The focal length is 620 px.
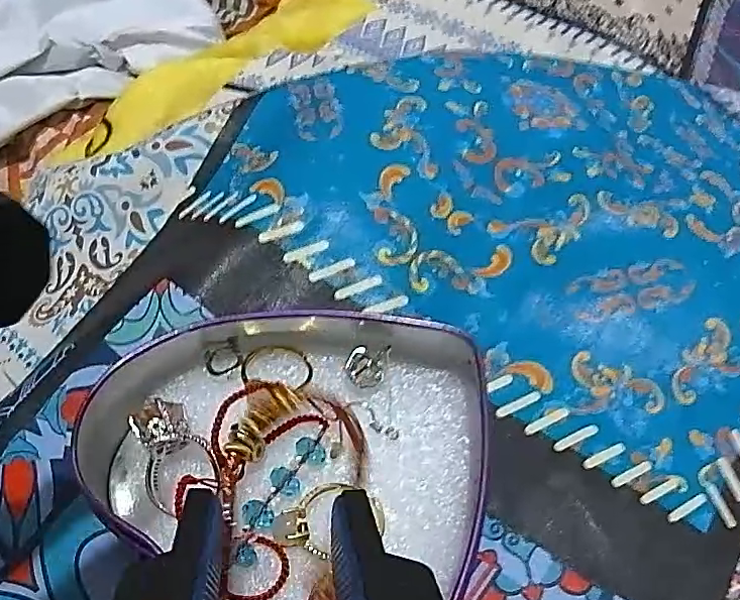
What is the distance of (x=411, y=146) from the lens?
0.220 m

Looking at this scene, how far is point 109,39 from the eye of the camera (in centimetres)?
57.8

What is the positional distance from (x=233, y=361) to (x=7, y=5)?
705 millimetres

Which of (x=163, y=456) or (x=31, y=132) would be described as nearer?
(x=163, y=456)

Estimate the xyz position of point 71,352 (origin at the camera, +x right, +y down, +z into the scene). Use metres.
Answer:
(-0.094, 0.016, 0.181)

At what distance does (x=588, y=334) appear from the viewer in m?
0.191

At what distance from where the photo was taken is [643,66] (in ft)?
1.291

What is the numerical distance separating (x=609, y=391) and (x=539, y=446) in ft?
0.097

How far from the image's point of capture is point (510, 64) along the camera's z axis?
0.857 feet

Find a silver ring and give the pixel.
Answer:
(159, 434)

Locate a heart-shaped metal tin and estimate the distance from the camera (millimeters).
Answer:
[464,398], 150 millimeters

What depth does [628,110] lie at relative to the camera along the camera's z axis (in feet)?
0.885

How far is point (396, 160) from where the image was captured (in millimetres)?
216

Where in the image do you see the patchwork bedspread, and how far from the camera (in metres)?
[540, 217], 0.217 metres

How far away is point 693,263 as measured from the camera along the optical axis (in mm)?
200

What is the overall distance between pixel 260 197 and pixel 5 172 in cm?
43.2

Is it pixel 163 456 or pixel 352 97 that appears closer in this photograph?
pixel 163 456

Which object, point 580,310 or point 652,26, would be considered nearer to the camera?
point 580,310

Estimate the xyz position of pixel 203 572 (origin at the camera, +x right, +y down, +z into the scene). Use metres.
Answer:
(-0.025, 0.042, 0.088)

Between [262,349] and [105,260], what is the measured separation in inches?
4.16
